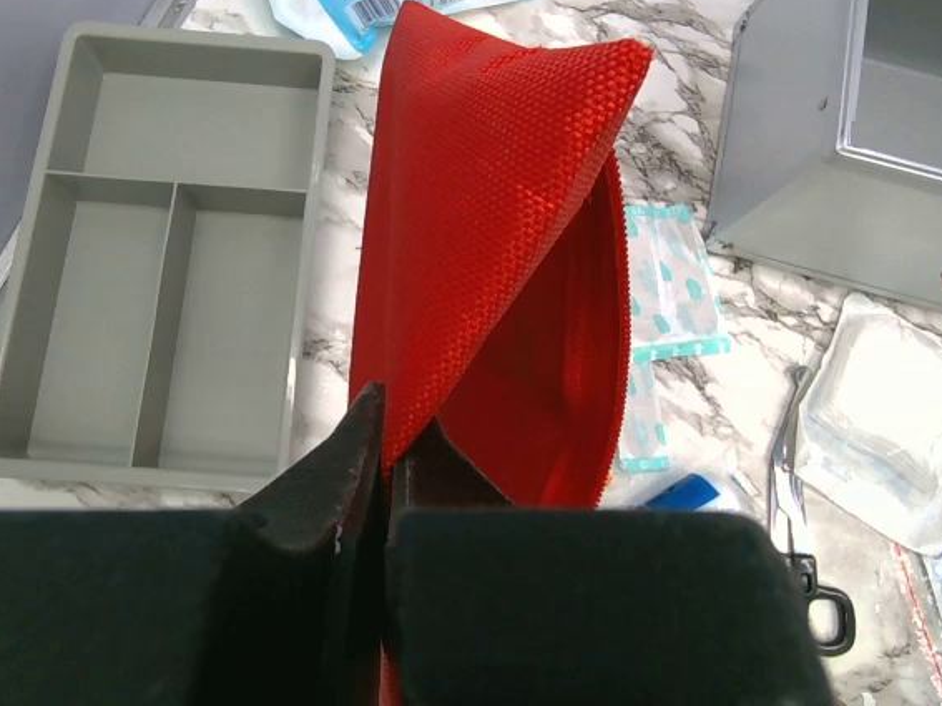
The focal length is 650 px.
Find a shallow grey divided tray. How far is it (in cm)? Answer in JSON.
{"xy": [147, 356], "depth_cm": 31.0}
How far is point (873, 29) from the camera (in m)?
0.384
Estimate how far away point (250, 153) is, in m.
0.367
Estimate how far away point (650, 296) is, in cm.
35.9
